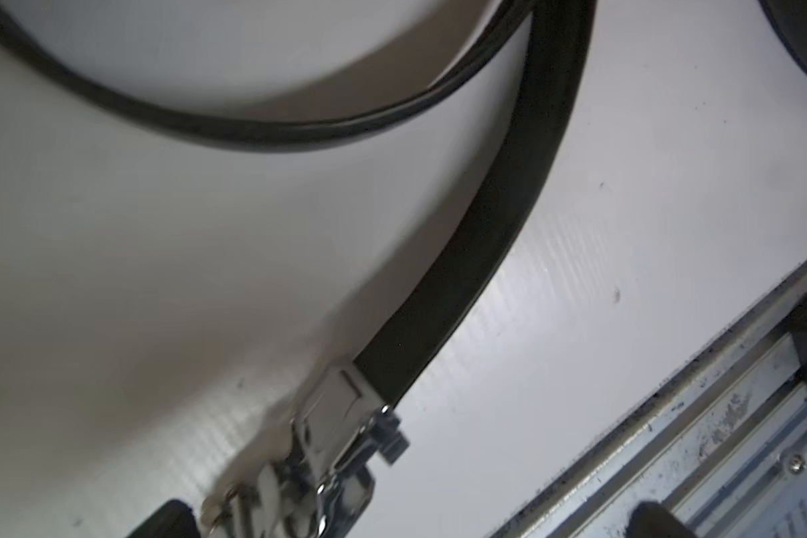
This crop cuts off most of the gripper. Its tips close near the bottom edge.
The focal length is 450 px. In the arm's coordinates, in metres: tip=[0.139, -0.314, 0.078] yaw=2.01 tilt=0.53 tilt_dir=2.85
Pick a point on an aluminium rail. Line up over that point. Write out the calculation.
Aluminium rail: at (678, 427)
Where the gripper would land: (369, 450)
Error right in the image: about 0.152 m
Error up in the image: about -0.026 m, ignoring height (the point only appears above the landing spot because of the viewpoint)
Image right, in the arm's axes = (cos(yaw), sin(yaw)) = (cos(2.01), sin(2.01)) = (-0.425, 0.905)
Image up, in the arm's axes = (-sin(yaw), cos(yaw)) = (-0.905, -0.425)
Move = error right * image right + error up * image up = 0.152 * (-0.425, 0.905) + (-0.026) * (-0.905, -0.425) = (-0.041, 0.149) m
Goal = tip + move = (0.139, -0.314) + (-0.041, 0.149) = (0.098, -0.165) m
Length of the move = sqrt((-0.041)^2 + 0.149^2) = 0.155 m
Lined up to begin with (within 0.02 m)? 0.155 >= 0.02, so no
